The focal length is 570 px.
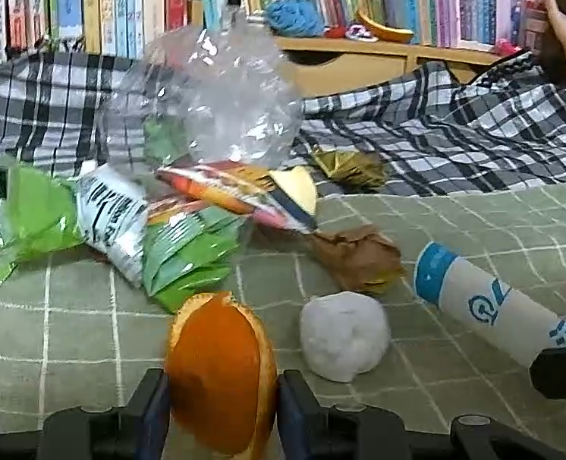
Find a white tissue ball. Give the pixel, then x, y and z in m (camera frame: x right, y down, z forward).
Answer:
[343,335], at (0.024, 0.041, 0.219)

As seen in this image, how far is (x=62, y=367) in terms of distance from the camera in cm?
20.6

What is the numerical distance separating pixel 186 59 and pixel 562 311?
0.813ft

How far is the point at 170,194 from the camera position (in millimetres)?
259

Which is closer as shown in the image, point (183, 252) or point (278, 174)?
point (183, 252)

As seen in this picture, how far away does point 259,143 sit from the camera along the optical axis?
361 millimetres

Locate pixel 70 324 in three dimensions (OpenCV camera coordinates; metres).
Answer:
(-0.090, 0.040, 0.229)

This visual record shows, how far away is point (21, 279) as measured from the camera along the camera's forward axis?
0.241 m

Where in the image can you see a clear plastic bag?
(209,110)

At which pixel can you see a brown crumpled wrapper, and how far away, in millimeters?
(356, 254), 277 millimeters

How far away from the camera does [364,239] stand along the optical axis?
0.283m

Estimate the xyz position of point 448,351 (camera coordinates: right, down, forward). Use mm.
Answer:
(75, 53, 242)

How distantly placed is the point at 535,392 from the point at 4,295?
23.6 cm

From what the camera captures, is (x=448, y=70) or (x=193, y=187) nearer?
(x=193, y=187)

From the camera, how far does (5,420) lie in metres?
0.177

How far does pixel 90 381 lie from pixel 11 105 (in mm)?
391

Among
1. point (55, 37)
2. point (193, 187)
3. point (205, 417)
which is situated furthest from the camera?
point (55, 37)

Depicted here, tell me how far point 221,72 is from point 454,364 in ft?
0.718

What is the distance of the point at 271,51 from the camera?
1.229 feet

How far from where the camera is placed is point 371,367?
0.732 feet
